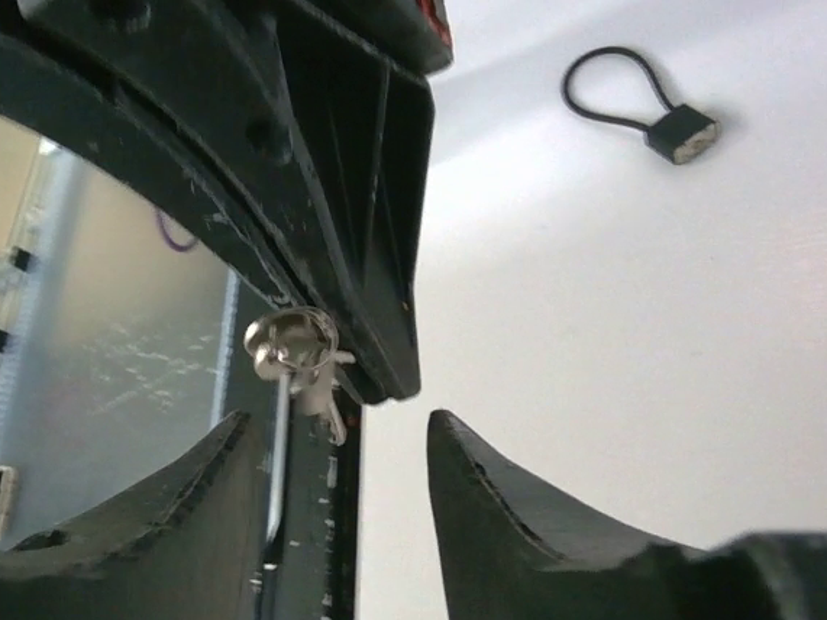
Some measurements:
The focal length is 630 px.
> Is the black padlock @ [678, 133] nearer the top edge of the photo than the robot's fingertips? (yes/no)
Yes.
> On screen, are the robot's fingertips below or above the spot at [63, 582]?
The robot's fingertips appear above the spot at [63, 582] in the picture.
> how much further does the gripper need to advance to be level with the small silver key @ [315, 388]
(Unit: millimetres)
9 millimetres in the pointing direction.
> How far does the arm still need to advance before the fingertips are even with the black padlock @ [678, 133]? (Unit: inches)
The black padlock @ [678, 133] is 11.6 inches ahead.
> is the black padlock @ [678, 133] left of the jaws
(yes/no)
no
